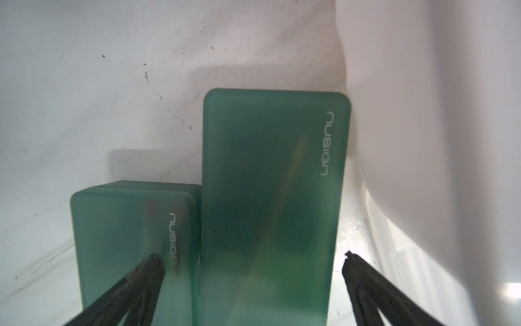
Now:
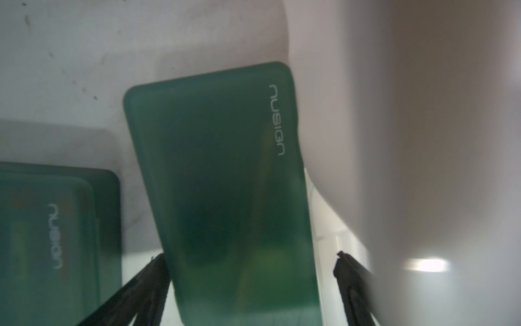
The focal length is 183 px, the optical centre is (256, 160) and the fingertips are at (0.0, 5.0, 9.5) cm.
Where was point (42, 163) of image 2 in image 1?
[154, 180]
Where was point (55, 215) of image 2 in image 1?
[173, 221]
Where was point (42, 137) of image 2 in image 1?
[153, 161]
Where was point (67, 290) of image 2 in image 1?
[180, 283]
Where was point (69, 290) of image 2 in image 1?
[181, 283]
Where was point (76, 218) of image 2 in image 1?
[187, 224]
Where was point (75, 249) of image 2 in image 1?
[186, 250]
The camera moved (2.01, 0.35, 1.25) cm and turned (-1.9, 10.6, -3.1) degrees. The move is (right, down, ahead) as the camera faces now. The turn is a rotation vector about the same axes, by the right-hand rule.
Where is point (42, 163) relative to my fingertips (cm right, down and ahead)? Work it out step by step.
Match in image 1: (154, 180)
Lens distortion: small
With the camera's turn undone = (154, 180) rotated by (1.9, -10.6, 3.1) degrees = (103, 169)
Parallax in x = 103 - 42 = 61 px
Pixels from centre = 103 - 256 = -153 px
Depth = (focal length * move right - pixels from centre * move ahead) / parallax = (183 * 2.01 - (-153) * 1.25) / 61 = (367.83 - (-191.25)) / 61 = 559.08 / 61 = 9.2 cm
Right of the camera = (x - centre x) * depth / focal length = (42 - 256) * 9.2 / 183 = -10.8 cm
Down from the camera = (y - centre y) * depth / focal length = (163 - 160) * 9.2 / 183 = 0.2 cm
Offset = (right, down, depth) - fingertips = (-10.8, 0.2, 9.2) - (0.0, 5.0, 9.5) = (-10.8, -4.8, -0.3) cm
If I closed now, would that point be between the fingertips? no
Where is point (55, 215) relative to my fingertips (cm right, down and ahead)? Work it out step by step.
Match in image 1: (173, 221)
Lens distortion: small
With the camera's turn undone = (173, 221) rotated by (1.9, -10.6, 3.1) degrees = (126, 215)
Parallax in x = 126 - 55 = 71 px
Pixels from centre = 126 - 256 = -130 px
Depth = (focal length * move right - pixels from centre * move ahead) / parallax = (183 * 2.01 - (-130) * 1.25) / 71 = (367.83 - (-162.5)) / 71 = 530.33 / 71 = 7.5 cm
Right of the camera ~ -8.3 cm
Down from the camera ~ 2.1 cm
Offset = (right, down, depth) - fingertips = (-8.3, 2.1, 7.5) - (0.0, 5.0, 9.5) = (-8.3, -2.9, -2.0) cm
If I closed now, would that point be between the fingertips? no
